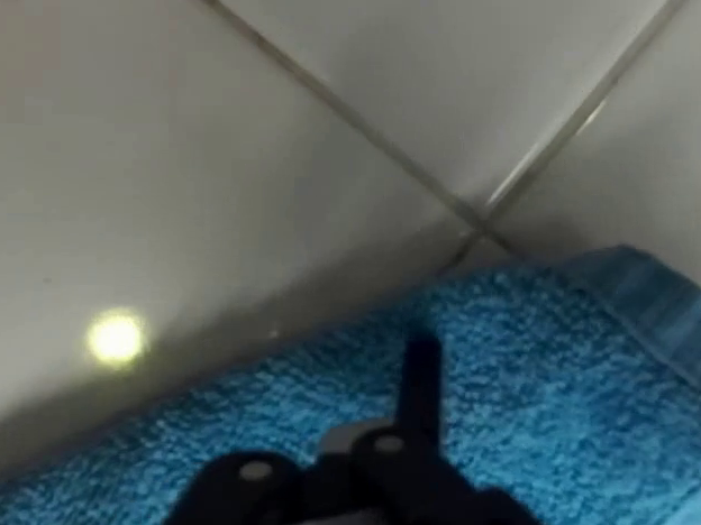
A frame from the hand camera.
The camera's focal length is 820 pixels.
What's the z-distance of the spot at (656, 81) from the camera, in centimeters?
16.2

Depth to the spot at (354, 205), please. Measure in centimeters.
16.6

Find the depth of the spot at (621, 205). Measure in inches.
6.5

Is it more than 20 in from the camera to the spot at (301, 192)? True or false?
False

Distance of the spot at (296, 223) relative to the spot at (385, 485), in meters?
0.070

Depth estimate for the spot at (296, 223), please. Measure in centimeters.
16.7

